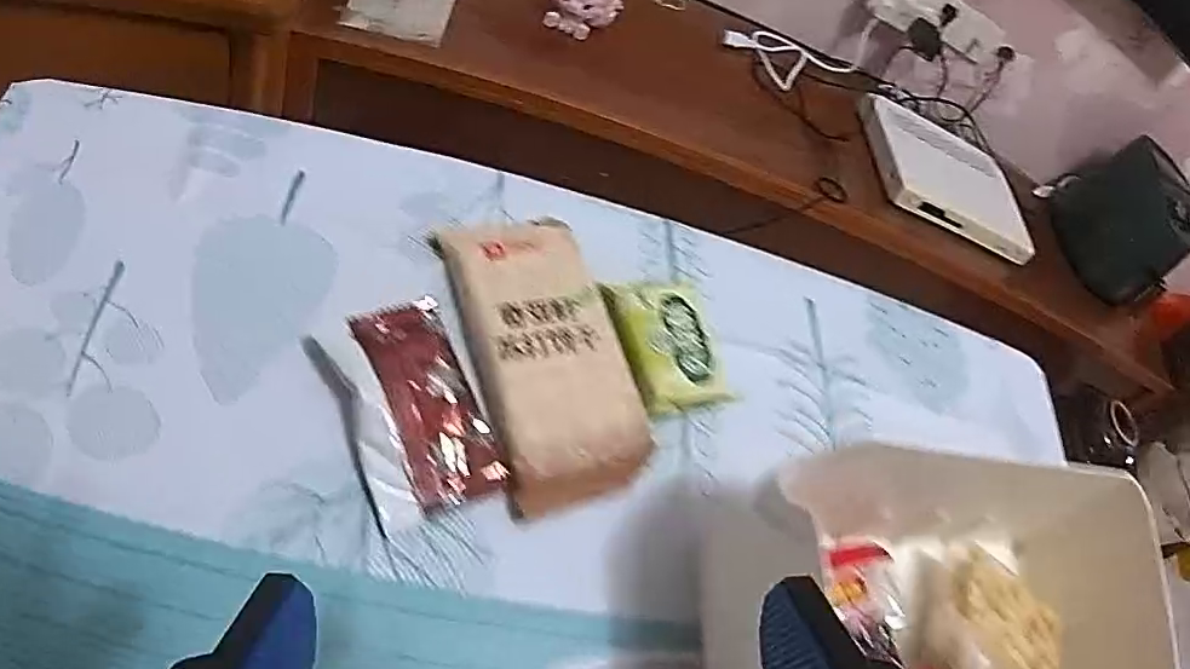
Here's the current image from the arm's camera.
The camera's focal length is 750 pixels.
If the photo were rotated a quarter turn clockwise, would the white bin at pixel (1128, 544) end up nearer the bottom or top? -> Bottom
If the dark red sachet at pixel (429, 405) and the small green pack at pixel (674, 351) were packed into a tray keeping their left-to-right order from the photo, which end would the dark red sachet at pixel (429, 405) go in, right or left? -> Left
Going by the picture, should the white box at pixel (947, 176) be shifted left or right to make it less off-centre? -> Left
